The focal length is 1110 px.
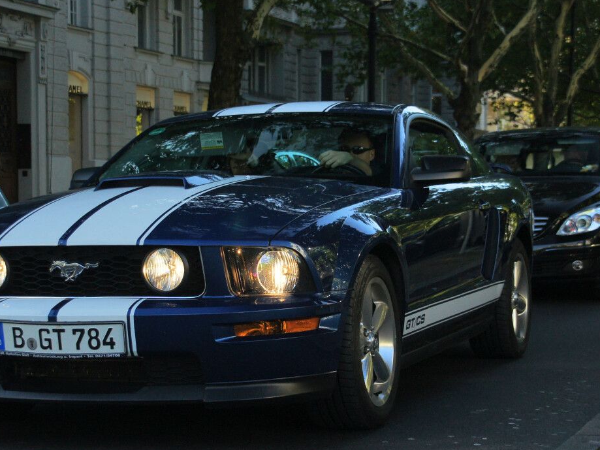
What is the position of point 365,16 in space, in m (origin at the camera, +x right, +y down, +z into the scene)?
(2.00, -6.35, 33.97)

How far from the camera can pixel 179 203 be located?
4.69m

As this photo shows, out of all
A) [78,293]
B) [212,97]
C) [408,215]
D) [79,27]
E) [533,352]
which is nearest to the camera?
[78,293]

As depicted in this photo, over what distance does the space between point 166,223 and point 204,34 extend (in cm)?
3000

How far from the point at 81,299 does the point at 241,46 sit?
494 inches

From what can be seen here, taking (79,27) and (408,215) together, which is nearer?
(408,215)

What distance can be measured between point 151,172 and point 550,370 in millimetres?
2741

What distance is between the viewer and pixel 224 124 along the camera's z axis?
20.0 feet

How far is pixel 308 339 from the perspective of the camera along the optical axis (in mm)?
4362

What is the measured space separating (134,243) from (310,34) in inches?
1099

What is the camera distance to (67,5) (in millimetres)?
26460

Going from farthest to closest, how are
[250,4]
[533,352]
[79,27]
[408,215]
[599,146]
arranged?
1. [250,4]
2. [79,27]
3. [599,146]
4. [533,352]
5. [408,215]

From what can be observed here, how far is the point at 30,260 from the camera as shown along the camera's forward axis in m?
4.50

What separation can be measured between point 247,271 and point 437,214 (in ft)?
5.60

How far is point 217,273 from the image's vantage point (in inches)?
169

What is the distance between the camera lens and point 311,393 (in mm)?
4429

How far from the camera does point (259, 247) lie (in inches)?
170

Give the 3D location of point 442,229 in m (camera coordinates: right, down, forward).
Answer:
(0.74, 0.02, 5.79)

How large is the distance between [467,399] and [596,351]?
2.09 m

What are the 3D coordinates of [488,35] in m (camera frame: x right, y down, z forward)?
(6.28, -6.33, 37.53)

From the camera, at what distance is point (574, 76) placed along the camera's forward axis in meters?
36.1

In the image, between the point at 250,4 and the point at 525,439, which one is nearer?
the point at 525,439

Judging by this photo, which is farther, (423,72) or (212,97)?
(423,72)
